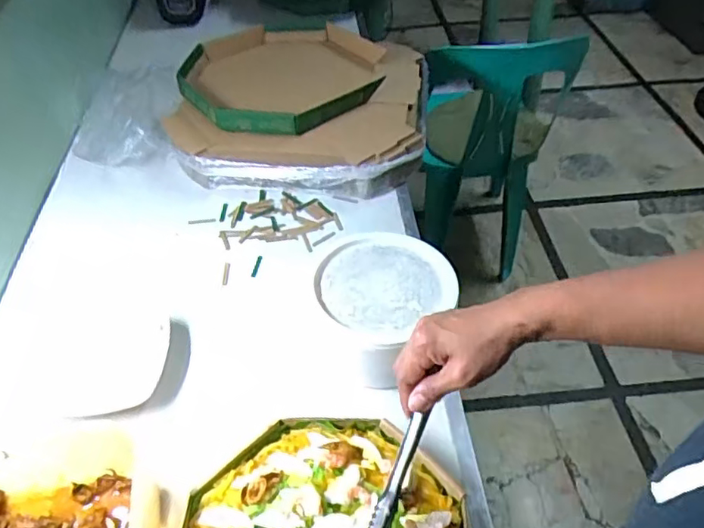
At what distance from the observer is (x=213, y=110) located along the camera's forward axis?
90.4 centimetres

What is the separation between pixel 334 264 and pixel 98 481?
1.092 feet

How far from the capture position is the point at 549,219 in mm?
1818

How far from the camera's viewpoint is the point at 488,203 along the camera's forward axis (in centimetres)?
191.5

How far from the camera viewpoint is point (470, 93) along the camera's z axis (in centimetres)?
163.5

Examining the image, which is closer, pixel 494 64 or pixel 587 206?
pixel 494 64

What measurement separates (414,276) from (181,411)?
30.2 cm

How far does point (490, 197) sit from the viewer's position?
1924mm

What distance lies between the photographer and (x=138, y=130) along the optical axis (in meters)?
0.945

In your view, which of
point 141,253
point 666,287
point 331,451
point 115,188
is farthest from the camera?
point 115,188

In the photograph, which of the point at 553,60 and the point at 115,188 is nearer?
the point at 115,188

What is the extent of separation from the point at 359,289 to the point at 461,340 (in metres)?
0.199

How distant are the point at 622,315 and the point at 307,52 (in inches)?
33.79

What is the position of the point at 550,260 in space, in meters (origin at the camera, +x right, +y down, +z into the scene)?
(0.597, -0.010, 1.714)

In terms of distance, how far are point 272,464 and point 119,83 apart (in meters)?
0.820

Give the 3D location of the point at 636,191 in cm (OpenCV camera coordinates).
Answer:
(95.5, -24.3, 191.6)

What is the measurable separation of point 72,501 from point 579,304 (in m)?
0.511

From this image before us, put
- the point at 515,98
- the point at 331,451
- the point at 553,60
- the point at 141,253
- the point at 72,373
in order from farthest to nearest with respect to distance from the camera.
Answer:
the point at 515,98 > the point at 553,60 > the point at 141,253 > the point at 72,373 > the point at 331,451

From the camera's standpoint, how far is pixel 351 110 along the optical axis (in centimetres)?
91.2

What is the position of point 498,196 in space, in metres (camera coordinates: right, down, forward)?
(0.497, -0.230, 1.936)

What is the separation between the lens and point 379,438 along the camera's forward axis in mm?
565

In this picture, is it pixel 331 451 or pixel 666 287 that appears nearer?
pixel 666 287

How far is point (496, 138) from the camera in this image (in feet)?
4.557
